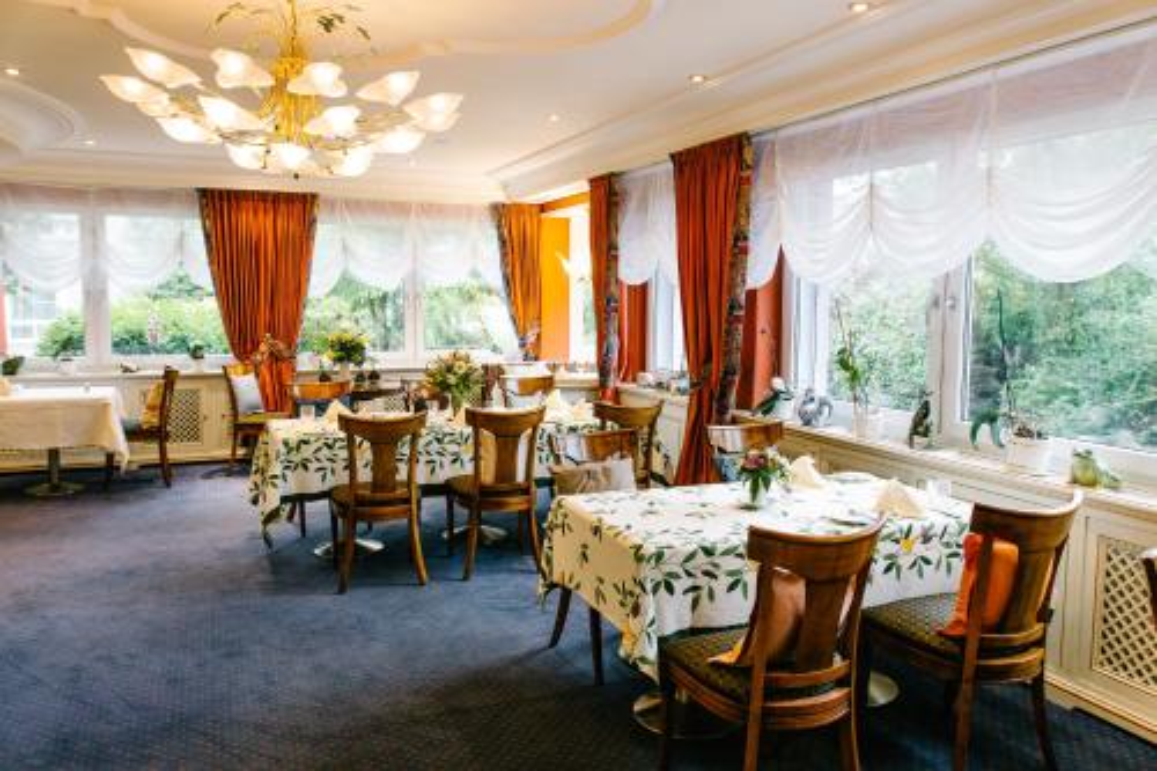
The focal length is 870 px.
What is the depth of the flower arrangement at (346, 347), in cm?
662.1
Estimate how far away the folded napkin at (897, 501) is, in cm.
318.6
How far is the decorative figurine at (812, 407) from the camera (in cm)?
484.0
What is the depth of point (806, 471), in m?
3.65
